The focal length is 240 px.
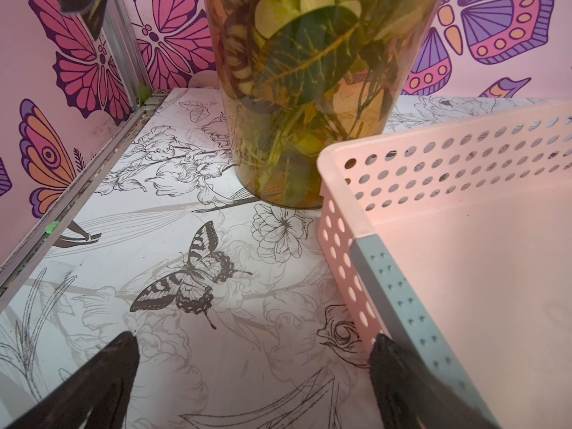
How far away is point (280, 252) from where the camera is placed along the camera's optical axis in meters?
0.201

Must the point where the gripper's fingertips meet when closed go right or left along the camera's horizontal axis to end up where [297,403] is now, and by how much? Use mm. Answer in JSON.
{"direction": "right", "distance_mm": 19}

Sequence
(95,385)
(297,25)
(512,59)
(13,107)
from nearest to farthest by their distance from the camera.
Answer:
1. (95,385)
2. (297,25)
3. (13,107)
4. (512,59)

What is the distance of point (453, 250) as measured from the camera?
0.211 m

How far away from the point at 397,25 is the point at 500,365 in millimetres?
194

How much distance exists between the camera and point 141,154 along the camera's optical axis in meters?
0.271

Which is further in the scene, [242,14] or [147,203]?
[147,203]

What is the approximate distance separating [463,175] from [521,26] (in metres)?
0.303

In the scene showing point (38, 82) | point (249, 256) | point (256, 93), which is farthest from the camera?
point (38, 82)

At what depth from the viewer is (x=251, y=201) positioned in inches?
9.23

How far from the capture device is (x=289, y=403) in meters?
0.141

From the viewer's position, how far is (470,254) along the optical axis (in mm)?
211

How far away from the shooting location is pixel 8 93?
0.695 ft

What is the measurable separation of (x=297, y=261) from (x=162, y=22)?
403mm

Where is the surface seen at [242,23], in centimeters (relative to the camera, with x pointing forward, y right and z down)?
(13.3, -2.5, -10.1)

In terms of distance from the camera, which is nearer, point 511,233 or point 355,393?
point 355,393

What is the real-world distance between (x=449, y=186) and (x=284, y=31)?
0.570 ft

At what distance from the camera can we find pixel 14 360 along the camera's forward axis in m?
0.137

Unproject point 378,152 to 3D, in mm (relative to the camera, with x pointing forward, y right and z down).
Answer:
(181, 64, -41)

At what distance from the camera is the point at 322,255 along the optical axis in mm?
202

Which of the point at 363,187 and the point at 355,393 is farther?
the point at 363,187

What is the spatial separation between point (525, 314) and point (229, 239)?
0.213 metres

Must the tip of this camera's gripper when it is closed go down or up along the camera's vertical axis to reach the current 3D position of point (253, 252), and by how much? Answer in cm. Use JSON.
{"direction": "up", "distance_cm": 1.9}

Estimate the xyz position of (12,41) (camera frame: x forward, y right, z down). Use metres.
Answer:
(0.212, -0.287, -0.171)

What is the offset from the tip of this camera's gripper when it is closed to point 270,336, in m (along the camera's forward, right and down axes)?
(0.066, 0.002, 0.027)

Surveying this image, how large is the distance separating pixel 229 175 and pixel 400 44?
176mm

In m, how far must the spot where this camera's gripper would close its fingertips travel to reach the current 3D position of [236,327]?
0.075
